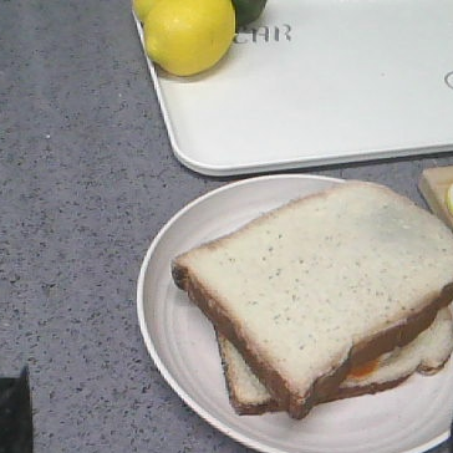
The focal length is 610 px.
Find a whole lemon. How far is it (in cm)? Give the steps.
Pixel: (187, 31)
Opposite edges: (144, 37), (232, 37)
Apparent size = 232 - 144 = 88 px
True size: about 7.1 cm
Distance = focal length * true size / apparent size = 610 * 7.1 / 88 = 49.2 cm
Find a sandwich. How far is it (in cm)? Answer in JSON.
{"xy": [326, 285], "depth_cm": 30.9}
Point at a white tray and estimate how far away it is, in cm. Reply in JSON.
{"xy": [334, 81], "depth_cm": 53.0}
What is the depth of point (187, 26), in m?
0.477
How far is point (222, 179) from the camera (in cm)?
43.8
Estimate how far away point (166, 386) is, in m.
0.322
